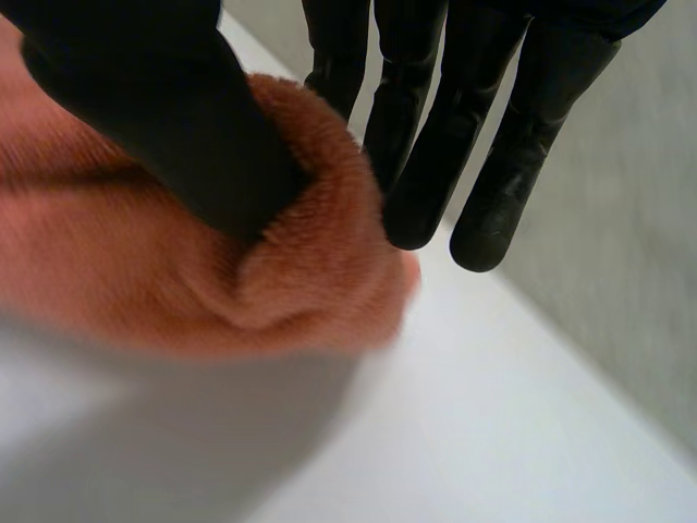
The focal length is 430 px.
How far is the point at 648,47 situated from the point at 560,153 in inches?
5.42

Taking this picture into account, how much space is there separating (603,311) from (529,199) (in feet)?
0.54

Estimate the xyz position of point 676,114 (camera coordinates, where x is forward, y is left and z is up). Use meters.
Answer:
(0.468, -0.366, 0.157)

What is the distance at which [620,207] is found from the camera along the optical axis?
507mm

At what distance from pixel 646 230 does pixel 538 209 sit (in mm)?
120

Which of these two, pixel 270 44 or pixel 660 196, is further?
pixel 270 44

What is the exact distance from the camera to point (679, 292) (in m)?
0.49

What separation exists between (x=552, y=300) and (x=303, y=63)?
1.718 ft

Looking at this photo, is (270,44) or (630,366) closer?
(630,366)

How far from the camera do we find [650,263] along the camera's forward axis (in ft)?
1.64

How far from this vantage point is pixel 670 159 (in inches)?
18.74

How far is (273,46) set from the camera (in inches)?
28.51

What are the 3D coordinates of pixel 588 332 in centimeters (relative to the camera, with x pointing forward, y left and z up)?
(54.3, -31.1, -9.5)

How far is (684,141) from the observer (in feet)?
1.53

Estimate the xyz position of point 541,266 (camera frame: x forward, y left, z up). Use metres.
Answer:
(0.560, -0.258, -0.011)

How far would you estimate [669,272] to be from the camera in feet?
1.61

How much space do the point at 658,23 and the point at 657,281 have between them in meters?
0.29

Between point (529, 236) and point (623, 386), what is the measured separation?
0.714 ft

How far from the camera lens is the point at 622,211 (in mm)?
506

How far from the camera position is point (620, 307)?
52.1 cm

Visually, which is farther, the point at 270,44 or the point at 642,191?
the point at 270,44
